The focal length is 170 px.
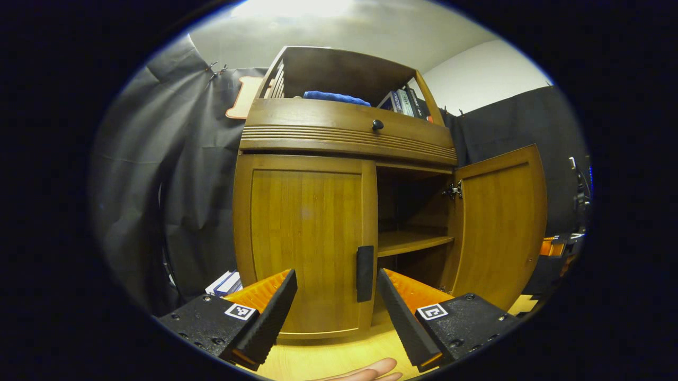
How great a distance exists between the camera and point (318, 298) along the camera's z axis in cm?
27.2

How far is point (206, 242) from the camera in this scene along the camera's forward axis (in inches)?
20.03

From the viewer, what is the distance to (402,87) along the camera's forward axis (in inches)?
23.68

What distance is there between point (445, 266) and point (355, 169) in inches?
17.62

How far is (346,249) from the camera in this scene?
29.6 centimetres

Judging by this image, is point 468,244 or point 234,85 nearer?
point 468,244

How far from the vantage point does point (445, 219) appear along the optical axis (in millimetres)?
436

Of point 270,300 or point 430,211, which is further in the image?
point 430,211

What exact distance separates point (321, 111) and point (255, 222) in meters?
0.281

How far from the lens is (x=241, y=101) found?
58.7cm

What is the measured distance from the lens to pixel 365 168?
32.5 centimetres

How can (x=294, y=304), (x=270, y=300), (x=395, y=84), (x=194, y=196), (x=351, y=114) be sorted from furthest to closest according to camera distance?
(x=395, y=84) → (x=194, y=196) → (x=351, y=114) → (x=294, y=304) → (x=270, y=300)

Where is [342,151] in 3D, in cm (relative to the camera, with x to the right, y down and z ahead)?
(0.9, -9.1, 31.0)

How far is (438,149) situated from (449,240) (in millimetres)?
288

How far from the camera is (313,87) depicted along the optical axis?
0.631 meters

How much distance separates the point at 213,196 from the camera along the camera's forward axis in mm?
545

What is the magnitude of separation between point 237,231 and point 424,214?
1.841 ft

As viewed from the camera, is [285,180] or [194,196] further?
[194,196]

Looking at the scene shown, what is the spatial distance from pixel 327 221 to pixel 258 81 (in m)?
0.862

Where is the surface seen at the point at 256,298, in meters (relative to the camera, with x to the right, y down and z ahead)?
(-0.057, 0.083, 0.085)

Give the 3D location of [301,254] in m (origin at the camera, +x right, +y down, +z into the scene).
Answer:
(-0.065, 0.124, 0.277)

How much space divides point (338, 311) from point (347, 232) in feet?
0.676

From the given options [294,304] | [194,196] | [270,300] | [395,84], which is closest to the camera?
[270,300]
